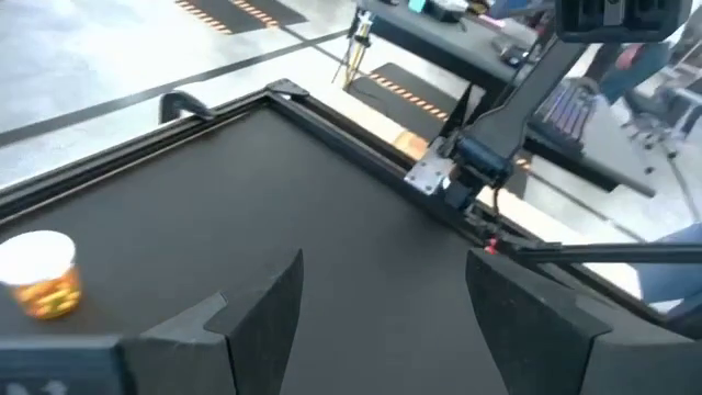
from the fingertips, is the white cap at (37, 254) under 500 mm away Answer: Yes
